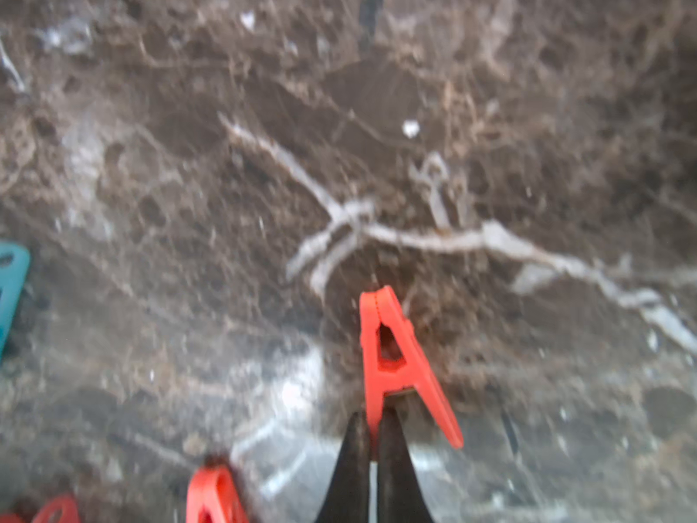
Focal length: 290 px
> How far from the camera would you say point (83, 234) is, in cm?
Its depth is about 10 centimetres.
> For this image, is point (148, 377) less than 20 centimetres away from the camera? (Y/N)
Y.
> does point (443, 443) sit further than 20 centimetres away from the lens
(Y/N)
N.
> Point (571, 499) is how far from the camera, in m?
Close to 0.09 metres.
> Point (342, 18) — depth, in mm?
83 millimetres.
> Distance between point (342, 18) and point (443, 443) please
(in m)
Estimated: 0.13 metres.
